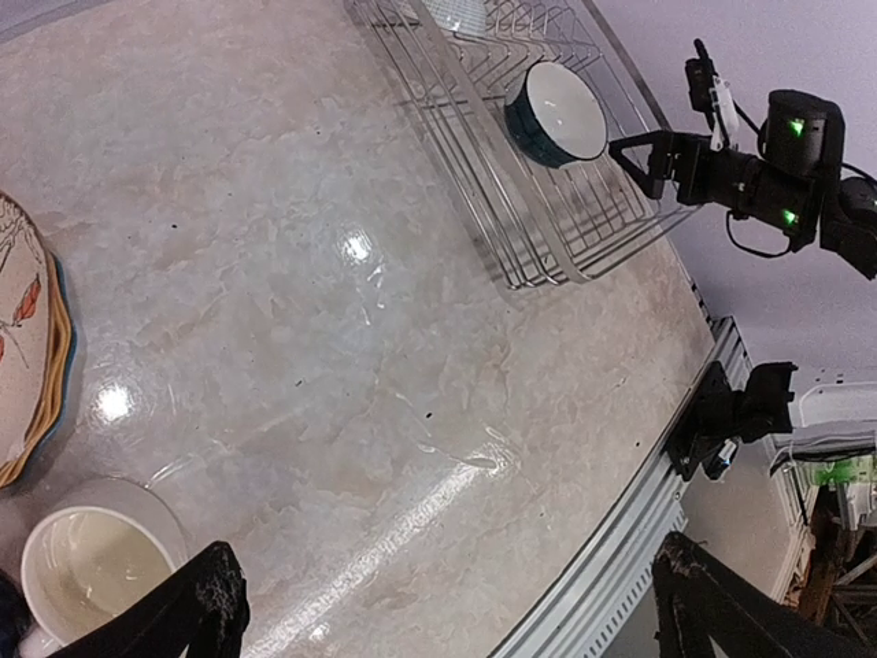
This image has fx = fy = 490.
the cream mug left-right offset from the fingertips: Left 220 mm
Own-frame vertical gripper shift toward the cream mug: Down
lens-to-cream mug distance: 250 mm
